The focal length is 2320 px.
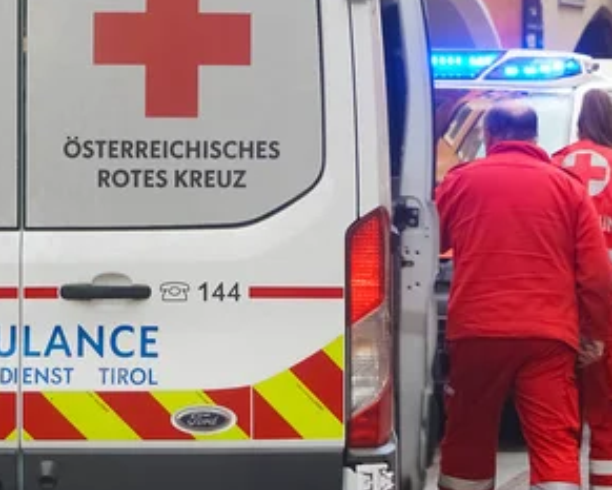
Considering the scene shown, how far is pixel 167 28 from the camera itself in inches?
227

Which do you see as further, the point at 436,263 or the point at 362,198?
the point at 436,263

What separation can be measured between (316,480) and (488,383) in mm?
2026

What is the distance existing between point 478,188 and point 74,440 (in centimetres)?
241

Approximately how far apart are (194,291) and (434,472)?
5.04 m

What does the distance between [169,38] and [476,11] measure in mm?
16286

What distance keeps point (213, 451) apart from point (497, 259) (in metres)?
2.14

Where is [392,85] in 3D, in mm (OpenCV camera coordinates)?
(265, -491, 7129)

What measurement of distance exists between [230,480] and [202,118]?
0.90 m

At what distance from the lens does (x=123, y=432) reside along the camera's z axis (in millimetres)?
5769

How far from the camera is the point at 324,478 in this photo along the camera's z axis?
582 cm

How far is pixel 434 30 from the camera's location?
22191 millimetres

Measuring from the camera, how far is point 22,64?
5757 mm

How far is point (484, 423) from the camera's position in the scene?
787cm

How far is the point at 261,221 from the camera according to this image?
228 inches

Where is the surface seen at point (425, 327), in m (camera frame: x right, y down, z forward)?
(0.36, 0.25, 6.96)

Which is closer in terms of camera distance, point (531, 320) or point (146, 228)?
point (146, 228)

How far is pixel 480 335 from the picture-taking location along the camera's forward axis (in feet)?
25.1

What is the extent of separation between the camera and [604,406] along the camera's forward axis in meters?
8.26

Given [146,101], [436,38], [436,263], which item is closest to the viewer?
[146,101]

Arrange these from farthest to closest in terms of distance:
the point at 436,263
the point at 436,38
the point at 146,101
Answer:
the point at 436,38 > the point at 436,263 > the point at 146,101

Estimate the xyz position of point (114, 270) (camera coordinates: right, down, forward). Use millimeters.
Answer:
(-477, 63, 5764)
